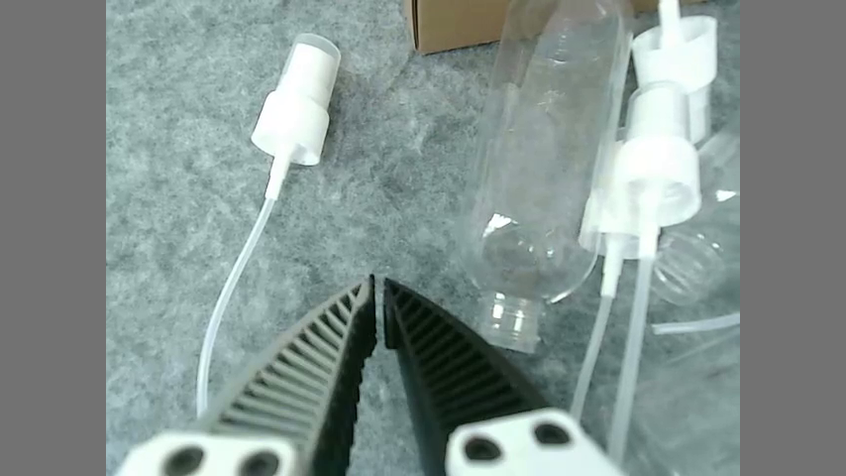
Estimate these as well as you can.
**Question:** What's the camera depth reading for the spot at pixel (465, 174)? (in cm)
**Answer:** approx. 15.6 cm

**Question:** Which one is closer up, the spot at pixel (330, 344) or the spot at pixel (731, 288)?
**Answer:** the spot at pixel (330, 344)

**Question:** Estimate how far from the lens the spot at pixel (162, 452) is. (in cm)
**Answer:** approx. 7.1 cm

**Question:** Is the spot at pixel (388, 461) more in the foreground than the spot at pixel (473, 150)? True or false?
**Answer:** true

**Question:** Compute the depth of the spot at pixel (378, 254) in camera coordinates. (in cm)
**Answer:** approx. 14.9 cm

